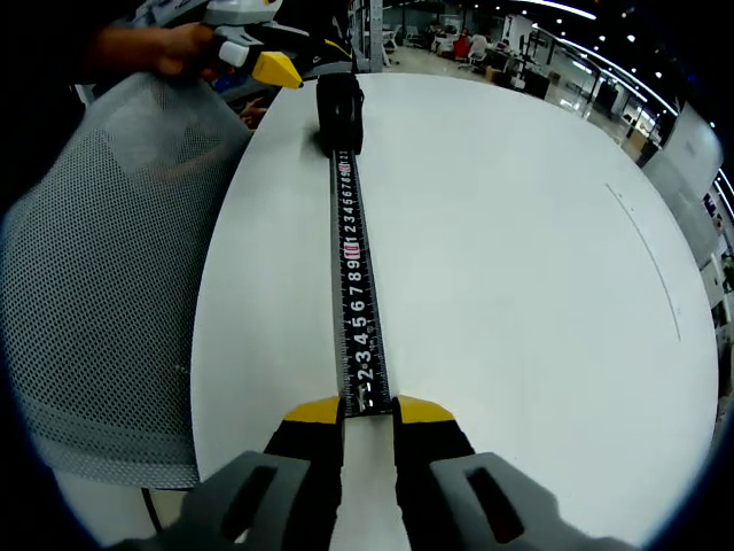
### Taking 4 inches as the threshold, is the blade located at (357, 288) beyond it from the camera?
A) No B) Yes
B)

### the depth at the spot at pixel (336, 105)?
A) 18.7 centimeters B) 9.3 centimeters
A)

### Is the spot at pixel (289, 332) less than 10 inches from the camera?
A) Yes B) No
A)

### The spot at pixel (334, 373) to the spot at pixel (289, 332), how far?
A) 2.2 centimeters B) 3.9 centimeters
B)

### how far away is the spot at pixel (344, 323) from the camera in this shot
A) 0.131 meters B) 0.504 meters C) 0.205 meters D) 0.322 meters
A)

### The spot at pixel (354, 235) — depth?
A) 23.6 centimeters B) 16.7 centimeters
B)

